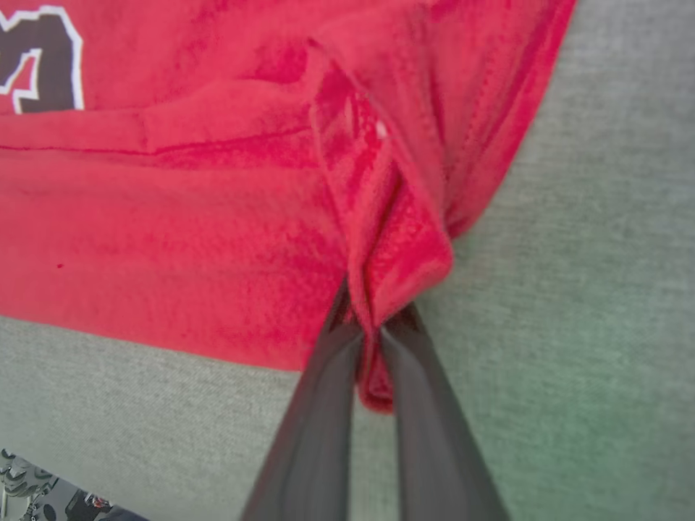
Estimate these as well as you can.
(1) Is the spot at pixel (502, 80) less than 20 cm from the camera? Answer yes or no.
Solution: yes
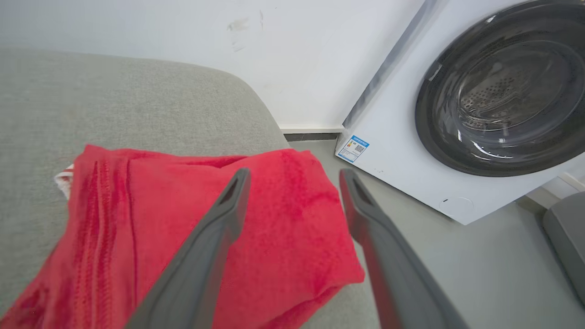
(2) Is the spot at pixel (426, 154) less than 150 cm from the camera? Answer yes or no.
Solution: yes
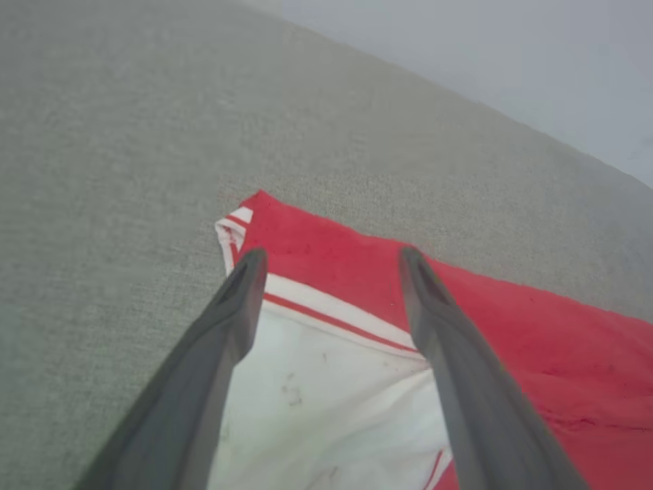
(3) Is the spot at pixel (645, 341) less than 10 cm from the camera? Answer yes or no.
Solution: no
